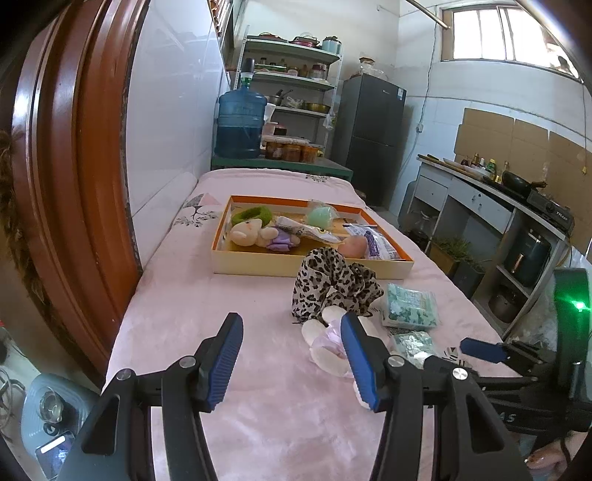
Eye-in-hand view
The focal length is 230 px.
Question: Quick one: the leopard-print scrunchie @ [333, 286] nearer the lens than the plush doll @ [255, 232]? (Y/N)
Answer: Y

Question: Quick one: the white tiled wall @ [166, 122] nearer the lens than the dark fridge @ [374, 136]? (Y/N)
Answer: Y

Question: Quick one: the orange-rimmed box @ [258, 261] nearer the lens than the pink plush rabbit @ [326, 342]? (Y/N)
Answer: N

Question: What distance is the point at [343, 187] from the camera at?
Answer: Around 78.2 centimetres

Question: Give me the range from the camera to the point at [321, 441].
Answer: Around 13.1 centimetres

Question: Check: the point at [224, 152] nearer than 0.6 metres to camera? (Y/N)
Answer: N

